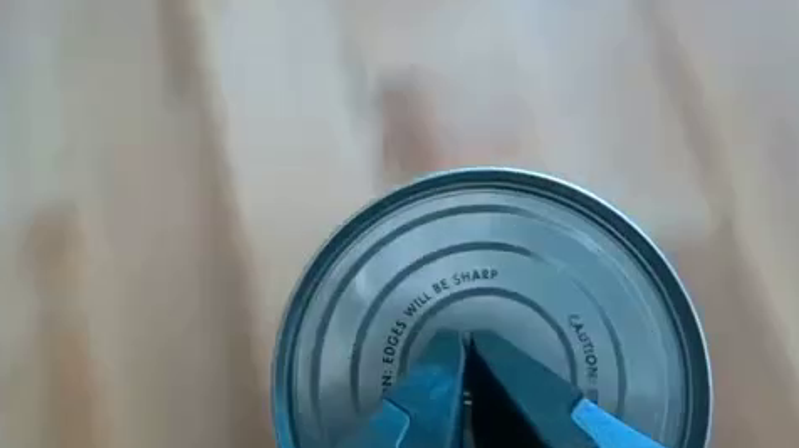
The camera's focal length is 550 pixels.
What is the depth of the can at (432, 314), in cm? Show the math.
Actual span ≈ 8.3 cm
Edge pixels: (284, 317), (694, 311)
Apparent span = √((694 - 284)² + (317 - 311)²) = 410 px
Distance from the camera = focal length × actual span / apparent span = 550 × 8.3 / 410 = 11.1 cm
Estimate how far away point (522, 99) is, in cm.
14.4
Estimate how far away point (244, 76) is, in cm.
14.5
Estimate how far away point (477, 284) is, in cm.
11.1
